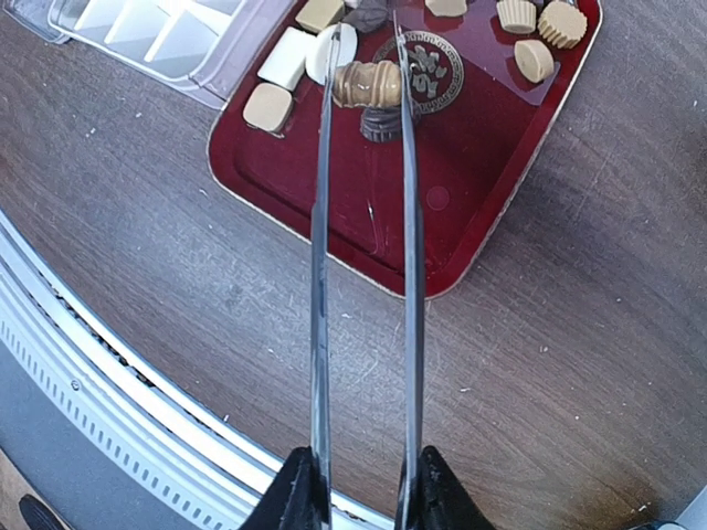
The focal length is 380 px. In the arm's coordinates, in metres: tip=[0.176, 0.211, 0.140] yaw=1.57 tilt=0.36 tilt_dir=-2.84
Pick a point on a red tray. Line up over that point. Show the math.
Red tray: at (442, 221)
Spot straight below the gripper: (388, 337)
Gap right in the image ≈ 0.032 m
Gap up in the image ≈ 0.069 m
Image right, in the arm's axes = (cos(yaw), sin(yaw)) = (cos(1.57), sin(1.57)) = (0.001, 1.000)
Image up, in the arm's axes = (-sin(yaw), cos(yaw)) = (-1.000, 0.001)
Move = gap right × image right + gap up × image up = 0.032 × (0.001, 1.000) + 0.069 × (-1.000, 0.001) = (-0.069, 0.032) m
Target = tip + move = (0.176, 0.211) + (-0.069, 0.032) = (0.107, 0.243) m
Distance to move = √((-0.069)² + 0.032²) = 0.076 m
Lined up before moving (within 0.02 m)? 0.076 ≥ 0.02, so no
